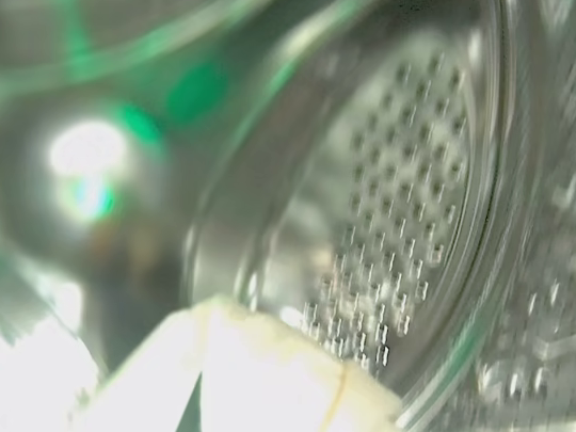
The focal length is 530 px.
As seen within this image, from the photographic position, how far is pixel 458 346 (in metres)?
0.33

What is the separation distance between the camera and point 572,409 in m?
0.26

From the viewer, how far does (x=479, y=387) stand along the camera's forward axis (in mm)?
310

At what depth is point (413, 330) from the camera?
0.34m

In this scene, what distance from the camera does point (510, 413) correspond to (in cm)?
28.8

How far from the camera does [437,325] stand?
33.6 centimetres
